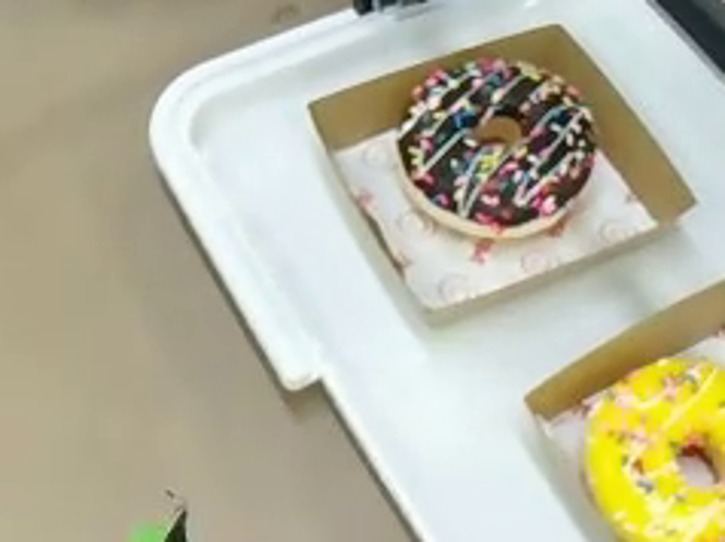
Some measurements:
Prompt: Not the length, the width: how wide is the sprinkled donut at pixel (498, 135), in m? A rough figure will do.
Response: Looks like 0.09 m.

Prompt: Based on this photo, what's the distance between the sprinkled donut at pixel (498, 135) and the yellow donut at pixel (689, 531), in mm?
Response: I get 205 mm.

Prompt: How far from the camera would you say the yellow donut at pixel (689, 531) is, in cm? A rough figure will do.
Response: The yellow donut at pixel (689, 531) sits about 41 cm away.

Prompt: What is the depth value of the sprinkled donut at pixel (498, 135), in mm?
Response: Roughly 514 mm from the viewpoint.

